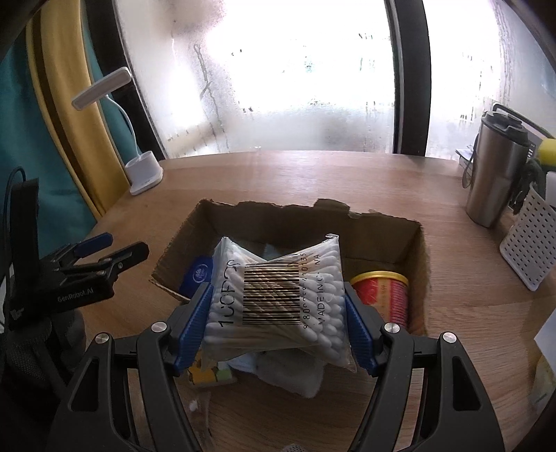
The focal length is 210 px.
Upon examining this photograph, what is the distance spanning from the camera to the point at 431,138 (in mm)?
364

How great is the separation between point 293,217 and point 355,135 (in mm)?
373

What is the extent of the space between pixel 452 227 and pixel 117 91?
3.084 ft

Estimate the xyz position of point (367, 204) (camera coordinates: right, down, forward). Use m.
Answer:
(0.144, -0.036, 0.308)

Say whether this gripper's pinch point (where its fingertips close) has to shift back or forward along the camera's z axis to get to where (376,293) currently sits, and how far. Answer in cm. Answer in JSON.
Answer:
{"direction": "forward", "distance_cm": 1.9}

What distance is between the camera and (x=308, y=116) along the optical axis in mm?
472

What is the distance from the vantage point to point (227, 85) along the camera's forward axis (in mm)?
455

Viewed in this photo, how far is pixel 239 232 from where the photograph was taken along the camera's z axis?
0.911ft

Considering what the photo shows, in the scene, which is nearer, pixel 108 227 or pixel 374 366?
pixel 374 366

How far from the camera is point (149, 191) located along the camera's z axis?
1.601 feet

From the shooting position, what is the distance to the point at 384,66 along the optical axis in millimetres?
325

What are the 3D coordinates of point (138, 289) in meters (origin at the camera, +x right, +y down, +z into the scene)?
(-0.208, 0.094, 0.270)

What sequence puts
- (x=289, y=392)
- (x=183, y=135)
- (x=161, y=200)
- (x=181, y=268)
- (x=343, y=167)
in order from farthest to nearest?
(x=183, y=135)
(x=161, y=200)
(x=343, y=167)
(x=181, y=268)
(x=289, y=392)

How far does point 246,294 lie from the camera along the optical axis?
10.0 centimetres

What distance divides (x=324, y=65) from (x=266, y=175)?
0.290 meters

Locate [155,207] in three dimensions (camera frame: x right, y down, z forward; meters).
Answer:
(-0.266, -0.046, 0.423)

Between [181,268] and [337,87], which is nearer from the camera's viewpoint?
[181,268]

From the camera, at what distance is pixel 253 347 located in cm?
8.8

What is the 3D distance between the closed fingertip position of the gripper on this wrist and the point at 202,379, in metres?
0.125

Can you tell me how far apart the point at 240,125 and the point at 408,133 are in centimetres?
43.1

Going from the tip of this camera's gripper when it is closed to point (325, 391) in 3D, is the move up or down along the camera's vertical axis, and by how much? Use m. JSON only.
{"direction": "down", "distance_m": 0.111}

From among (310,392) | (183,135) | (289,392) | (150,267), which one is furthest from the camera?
(183,135)

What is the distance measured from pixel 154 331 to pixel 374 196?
0.339 m

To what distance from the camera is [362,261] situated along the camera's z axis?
0.231 metres

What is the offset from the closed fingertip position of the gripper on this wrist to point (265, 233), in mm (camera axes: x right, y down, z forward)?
(-12, -30, 132)

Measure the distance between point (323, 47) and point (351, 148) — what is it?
26.9cm

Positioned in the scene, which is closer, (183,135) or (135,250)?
(135,250)
